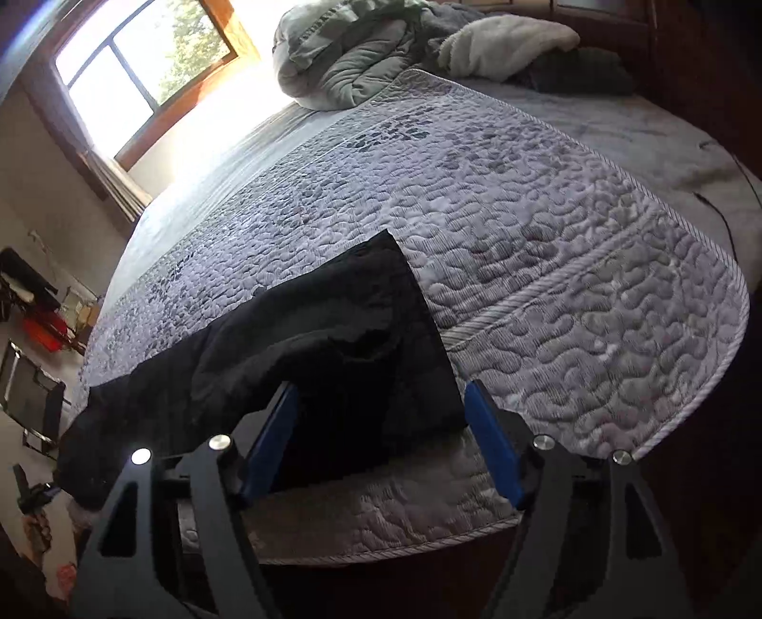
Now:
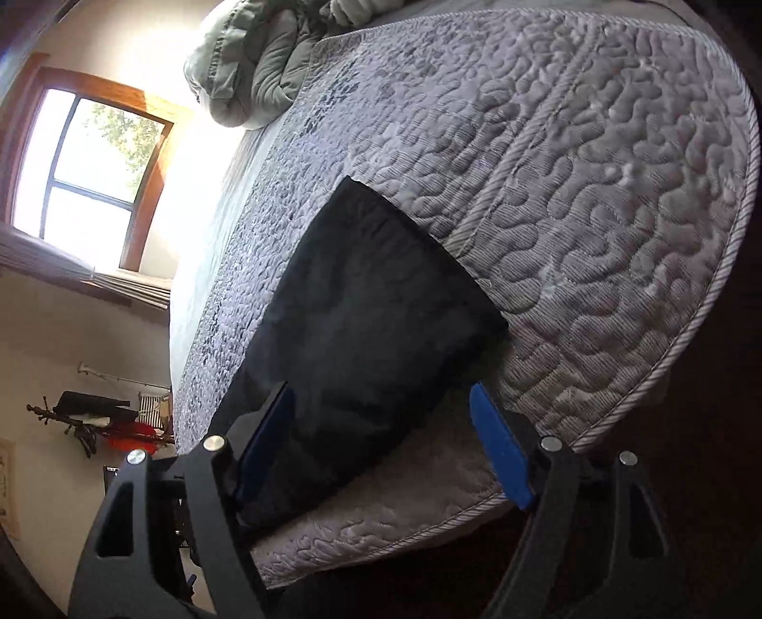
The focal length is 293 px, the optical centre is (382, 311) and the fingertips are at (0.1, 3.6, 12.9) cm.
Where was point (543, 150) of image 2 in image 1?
[557, 301]
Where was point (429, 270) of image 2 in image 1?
[425, 355]
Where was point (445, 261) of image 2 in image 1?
[438, 351]
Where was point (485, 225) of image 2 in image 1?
[481, 337]
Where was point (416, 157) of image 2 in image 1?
[452, 245]
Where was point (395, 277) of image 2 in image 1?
[390, 341]
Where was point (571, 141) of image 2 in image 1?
[582, 304]
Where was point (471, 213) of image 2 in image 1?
[475, 320]
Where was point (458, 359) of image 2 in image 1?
[423, 434]
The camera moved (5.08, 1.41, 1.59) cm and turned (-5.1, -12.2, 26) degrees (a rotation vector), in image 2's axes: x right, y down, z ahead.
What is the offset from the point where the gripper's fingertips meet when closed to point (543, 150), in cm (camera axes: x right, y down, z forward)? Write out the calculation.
Same point in image 1: (557, 301)
Lens distortion: too large to triangulate
Estimated depth ~ 15.7 cm
Right of the camera ~ 11.1 cm
Down from the camera ~ -11.1 cm
From the fingertips = (right, down, depth) - fingertips = (11.1, -11.1, 15.7) - (0.1, 3.6, 12.9) = (11.0, -14.7, 2.8) cm
Is that point where the fingertips would close? no
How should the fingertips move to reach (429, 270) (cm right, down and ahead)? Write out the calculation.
Same point in image 1: (425, 355)
Lens distortion: small
Corrected for the turn = (425, 355) rotated by (5.1, 12.2, -26) degrees = (499, 292)
Disparity in x = 499 - 429 = 70 px
Pixels from centre = 499 - 382 = 117 px
Depth = (focal length * move right - pixels from centre * move ahead) / disparity = (293 * 5.08 - 117 * 1.59) / 70 = (1488.44 - 186.03) / 70 = 1302.41 / 70 = 18.6 cm
Right of the camera = (x - centre x) * depth / focal length = (429 - 382) * 18.6 / 293 = 3.0 cm
Down from the camera = (y - centre y) * depth / focal length = (270 - 311) * 18.6 / 293 = -2.6 cm
From the fingertips = (right, down, depth) - fingertips = (3.0, -2.6, 18.6) - (0.1, 3.6, 12.9) = (2.9, -6.2, 5.7) cm
Is that point where the fingertips would close? no
